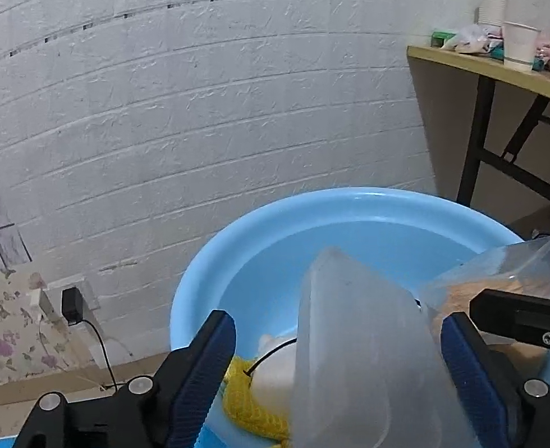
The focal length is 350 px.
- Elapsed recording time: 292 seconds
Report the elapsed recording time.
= The elapsed recording time is 292 seconds.
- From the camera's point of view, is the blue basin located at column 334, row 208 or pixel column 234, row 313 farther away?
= blue basin located at column 334, row 208
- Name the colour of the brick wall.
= White or light grey
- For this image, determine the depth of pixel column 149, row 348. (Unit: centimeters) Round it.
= 81
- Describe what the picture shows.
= A gripper's dark fingers reach over a round tub holding a translucent white object and other items, with a painted brick wall and part of a table behind.
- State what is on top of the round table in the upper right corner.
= The table has a straight edge, not a round one; a paper cup and some plastic-wrapped items are on it.
